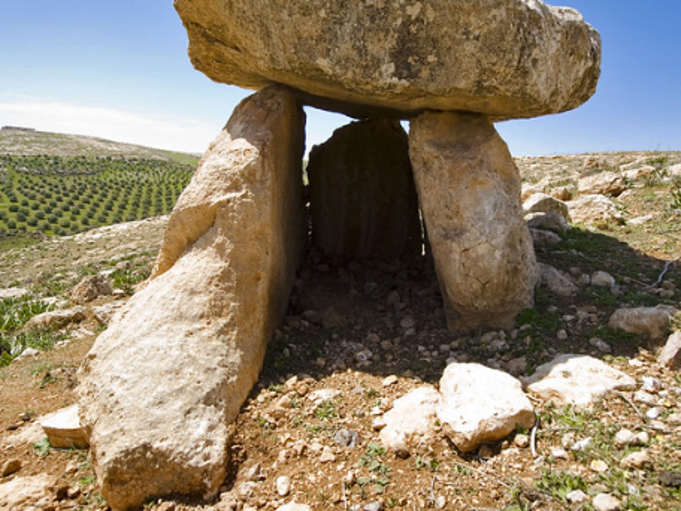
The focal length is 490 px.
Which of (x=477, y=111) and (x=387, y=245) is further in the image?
(x=387, y=245)

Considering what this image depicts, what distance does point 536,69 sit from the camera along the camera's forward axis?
4666mm

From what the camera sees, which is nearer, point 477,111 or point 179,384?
point 179,384

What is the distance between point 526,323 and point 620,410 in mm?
1427

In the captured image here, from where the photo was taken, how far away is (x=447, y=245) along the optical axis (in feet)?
16.4

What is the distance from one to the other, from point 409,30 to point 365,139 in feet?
9.37

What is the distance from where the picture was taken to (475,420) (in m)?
3.36

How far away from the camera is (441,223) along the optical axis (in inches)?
200

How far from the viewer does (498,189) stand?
5.08 meters

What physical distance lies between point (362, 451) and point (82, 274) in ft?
27.1

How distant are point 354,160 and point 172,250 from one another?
3.24 metres

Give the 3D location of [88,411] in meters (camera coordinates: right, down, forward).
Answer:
(-1.83, 1.13, 3.70)

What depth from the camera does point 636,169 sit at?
11.0 metres

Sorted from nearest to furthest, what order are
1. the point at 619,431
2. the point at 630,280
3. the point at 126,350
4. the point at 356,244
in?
the point at 619,431, the point at 126,350, the point at 630,280, the point at 356,244

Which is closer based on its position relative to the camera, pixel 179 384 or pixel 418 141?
pixel 179 384

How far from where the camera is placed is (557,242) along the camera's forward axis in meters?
6.82

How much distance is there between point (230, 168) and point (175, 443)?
2430mm

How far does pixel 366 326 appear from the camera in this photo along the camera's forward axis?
549 centimetres

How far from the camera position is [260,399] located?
407 centimetres

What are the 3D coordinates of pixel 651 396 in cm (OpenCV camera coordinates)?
(222, 100, 351)

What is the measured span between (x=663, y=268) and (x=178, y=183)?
45.1 meters

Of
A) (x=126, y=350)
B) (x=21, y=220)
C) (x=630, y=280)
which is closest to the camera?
(x=126, y=350)

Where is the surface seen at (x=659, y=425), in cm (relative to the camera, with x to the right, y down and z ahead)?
(209, 111, 324)
